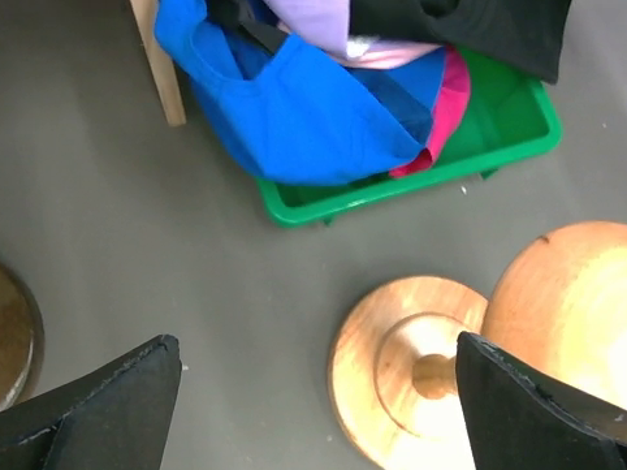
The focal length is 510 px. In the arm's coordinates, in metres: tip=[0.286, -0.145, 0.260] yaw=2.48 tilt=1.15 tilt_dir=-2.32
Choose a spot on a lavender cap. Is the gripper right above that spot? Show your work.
Lavender cap: pixel (306, 1)
Going straight down, the gripper lands at: (263, 391)
Offset right in the image ~ 0.013 m
Offset up in the image ~ 0.237 m
Image right, in the arm's axes = (cos(yaw), sin(yaw)) = (cos(2.48), sin(2.48)) = (-0.789, 0.614)
Image up, in the arm's axes = (-sin(yaw), cos(yaw)) = (-0.614, -0.789)
Move = offset right * image right + offset up * image up = 0.013 * (-0.789, 0.614) + 0.237 * (-0.614, -0.789) = (-0.156, -0.179) m
New position = tip + move = (0.286, -0.145) + (-0.156, -0.179) = (0.130, -0.324) m
Length of the move = sqrt((-0.156)**2 + (-0.179)**2) = 0.237 m
Lined up (within 0.02 m)? 0.237 >= 0.02, so no
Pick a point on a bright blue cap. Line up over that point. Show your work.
Bright blue cap: pixel (293, 110)
Going straight down, the gripper lands at: (263, 391)
Offset right in the image ~ 0.005 m
Offset up in the image ~ 0.151 m
Image right, in the arm's axes = (cos(yaw), sin(yaw)) = (cos(2.48), sin(2.48)) = (-0.789, 0.614)
Image up, in the arm's axes = (-sin(yaw), cos(yaw)) = (-0.614, -0.789)
Move = offset right * image right + offset up * image up = 0.005 * (-0.789, 0.614) + 0.151 * (-0.614, -0.789) = (-0.097, -0.116) m
New position = tip + move = (0.286, -0.145) + (-0.097, -0.116) = (0.189, -0.261) m
Length of the move = sqrt((-0.097)**2 + (-0.116)**2) = 0.151 m
Lined up before the move (within 0.02 m)? 0.151 >= 0.02, so no
